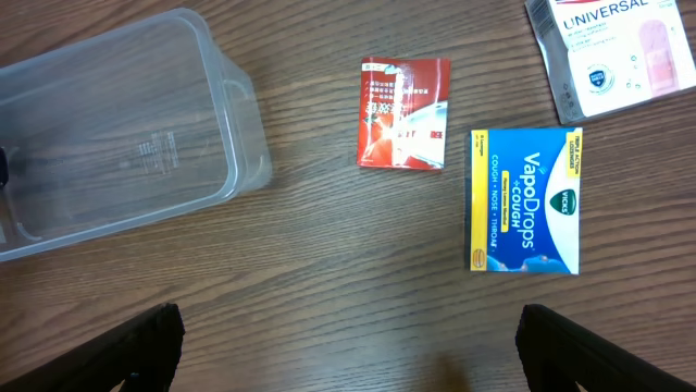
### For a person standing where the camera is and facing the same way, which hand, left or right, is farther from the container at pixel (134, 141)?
right

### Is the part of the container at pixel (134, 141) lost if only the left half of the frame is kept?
no

